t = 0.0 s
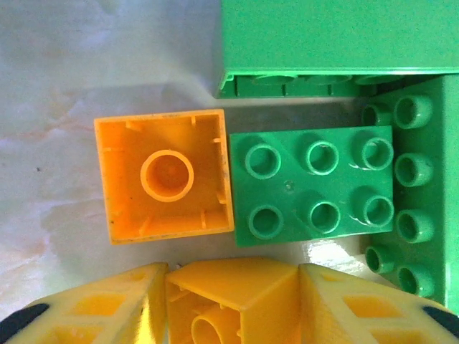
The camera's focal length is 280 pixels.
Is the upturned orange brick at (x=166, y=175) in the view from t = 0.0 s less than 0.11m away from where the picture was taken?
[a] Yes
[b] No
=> [a] Yes
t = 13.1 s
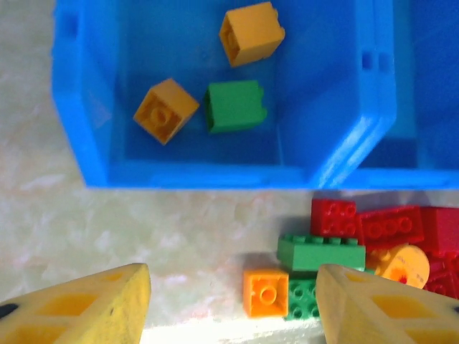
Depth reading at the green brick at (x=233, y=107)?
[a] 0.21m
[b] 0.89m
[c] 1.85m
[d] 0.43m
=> [a] 0.21m
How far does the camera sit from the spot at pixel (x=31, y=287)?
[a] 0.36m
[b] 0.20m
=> [b] 0.20m
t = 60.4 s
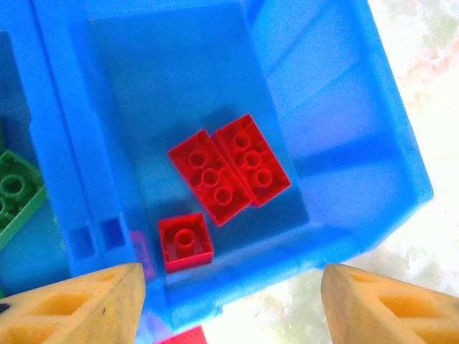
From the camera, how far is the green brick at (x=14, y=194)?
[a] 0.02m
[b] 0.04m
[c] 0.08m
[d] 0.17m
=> [d] 0.17m
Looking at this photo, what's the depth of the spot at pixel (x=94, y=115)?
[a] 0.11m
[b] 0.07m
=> [a] 0.11m
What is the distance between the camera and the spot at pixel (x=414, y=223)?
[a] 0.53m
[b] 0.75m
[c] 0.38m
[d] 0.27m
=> [d] 0.27m
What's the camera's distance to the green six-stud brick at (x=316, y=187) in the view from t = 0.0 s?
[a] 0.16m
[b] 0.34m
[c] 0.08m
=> [c] 0.08m
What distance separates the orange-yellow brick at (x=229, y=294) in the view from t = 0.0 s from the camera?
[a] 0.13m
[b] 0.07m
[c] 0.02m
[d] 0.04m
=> [b] 0.07m
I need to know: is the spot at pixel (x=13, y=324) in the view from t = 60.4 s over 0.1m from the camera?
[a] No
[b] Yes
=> [a] No
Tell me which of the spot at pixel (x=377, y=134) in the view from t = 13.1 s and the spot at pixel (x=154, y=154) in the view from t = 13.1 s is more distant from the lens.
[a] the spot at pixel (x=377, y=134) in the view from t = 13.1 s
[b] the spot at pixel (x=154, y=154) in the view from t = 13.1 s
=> [b] the spot at pixel (x=154, y=154) in the view from t = 13.1 s
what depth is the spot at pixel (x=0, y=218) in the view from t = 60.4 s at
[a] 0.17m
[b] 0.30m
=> [a] 0.17m
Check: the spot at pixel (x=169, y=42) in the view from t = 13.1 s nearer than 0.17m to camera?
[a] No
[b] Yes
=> [a] No
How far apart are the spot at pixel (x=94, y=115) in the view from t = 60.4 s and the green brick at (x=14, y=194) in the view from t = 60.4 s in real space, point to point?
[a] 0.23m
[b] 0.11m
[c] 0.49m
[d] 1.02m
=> [b] 0.11m
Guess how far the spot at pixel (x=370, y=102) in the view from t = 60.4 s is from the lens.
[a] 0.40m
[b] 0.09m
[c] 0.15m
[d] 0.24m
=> [c] 0.15m
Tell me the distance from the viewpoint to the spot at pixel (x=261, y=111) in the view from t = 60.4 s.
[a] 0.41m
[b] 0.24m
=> [b] 0.24m
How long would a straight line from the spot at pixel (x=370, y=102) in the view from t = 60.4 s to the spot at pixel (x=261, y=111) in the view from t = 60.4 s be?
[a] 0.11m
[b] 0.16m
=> [a] 0.11m
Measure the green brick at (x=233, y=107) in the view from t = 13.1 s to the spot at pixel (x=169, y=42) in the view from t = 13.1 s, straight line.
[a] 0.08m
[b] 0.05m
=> [a] 0.08m
